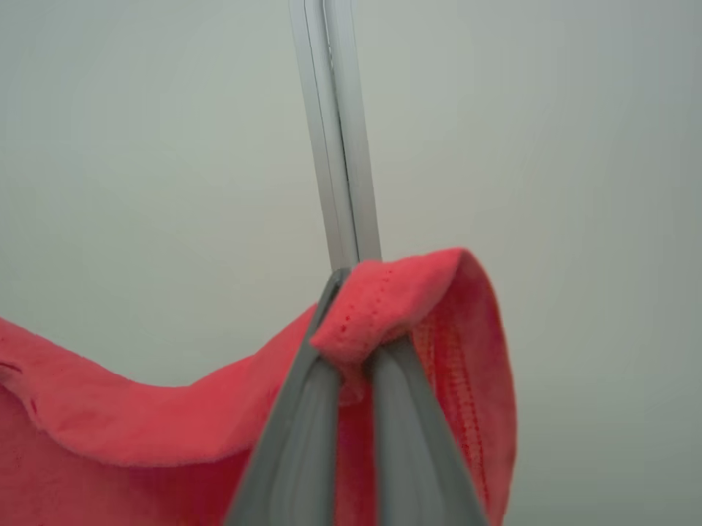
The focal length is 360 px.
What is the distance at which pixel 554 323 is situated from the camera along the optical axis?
42.3 cm

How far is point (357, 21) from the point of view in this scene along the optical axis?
1.297 ft

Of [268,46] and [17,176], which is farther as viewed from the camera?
[17,176]

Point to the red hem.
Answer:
(400, 293)

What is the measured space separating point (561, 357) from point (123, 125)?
679mm

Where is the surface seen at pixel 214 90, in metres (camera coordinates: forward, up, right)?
(0.471, 0.228, -0.180)

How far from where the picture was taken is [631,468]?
0.450m

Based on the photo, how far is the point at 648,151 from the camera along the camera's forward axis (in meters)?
0.350

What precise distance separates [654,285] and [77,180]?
0.807 meters

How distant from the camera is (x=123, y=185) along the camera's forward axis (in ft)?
1.777

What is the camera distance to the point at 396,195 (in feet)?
1.420

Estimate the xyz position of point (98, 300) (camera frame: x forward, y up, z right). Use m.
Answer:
(0.614, -0.064, -0.431)

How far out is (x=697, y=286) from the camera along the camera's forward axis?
37.0 cm

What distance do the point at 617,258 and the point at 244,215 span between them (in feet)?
1.515

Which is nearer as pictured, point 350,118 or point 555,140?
point 555,140

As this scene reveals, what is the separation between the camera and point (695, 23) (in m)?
0.311

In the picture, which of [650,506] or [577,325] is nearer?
[577,325]

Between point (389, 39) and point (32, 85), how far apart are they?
563mm
